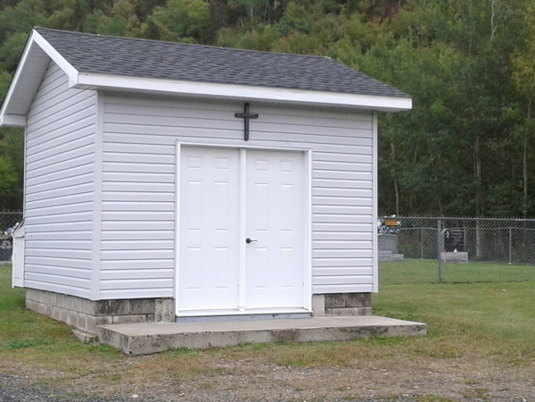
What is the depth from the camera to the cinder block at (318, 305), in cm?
1062.5
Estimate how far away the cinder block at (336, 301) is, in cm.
1076.2
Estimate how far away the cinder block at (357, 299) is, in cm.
1090.6
